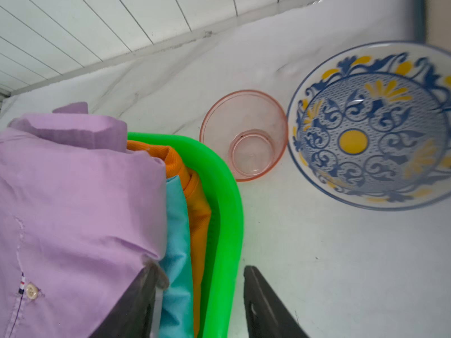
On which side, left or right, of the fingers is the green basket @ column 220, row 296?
Right
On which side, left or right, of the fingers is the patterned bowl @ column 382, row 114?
Right
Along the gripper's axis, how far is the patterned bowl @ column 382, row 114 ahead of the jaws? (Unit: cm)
10.9 cm
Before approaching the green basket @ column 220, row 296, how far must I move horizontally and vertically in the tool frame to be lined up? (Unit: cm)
Right by 1.2 cm, down by 3.6 cm
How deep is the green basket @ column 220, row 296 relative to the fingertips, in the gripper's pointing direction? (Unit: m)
0.013 m
